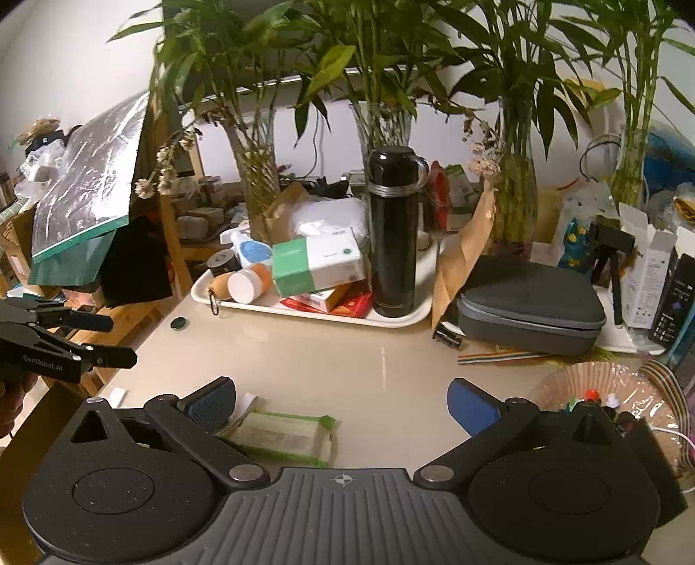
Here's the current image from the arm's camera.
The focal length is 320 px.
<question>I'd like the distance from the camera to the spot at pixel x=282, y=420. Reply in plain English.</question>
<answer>From the lens, the spot at pixel x=282, y=420 is about 0.335 m away.</answer>
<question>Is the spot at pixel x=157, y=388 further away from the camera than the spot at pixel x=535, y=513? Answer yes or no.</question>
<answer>yes</answer>
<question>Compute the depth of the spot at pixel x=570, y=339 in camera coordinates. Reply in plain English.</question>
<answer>In camera coordinates, the spot at pixel x=570, y=339 has a depth of 0.327 m.</answer>
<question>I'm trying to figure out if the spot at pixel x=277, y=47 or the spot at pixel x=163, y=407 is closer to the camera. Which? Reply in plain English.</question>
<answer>Between the spot at pixel x=277, y=47 and the spot at pixel x=163, y=407, the lens is nearest to the spot at pixel x=163, y=407.</answer>
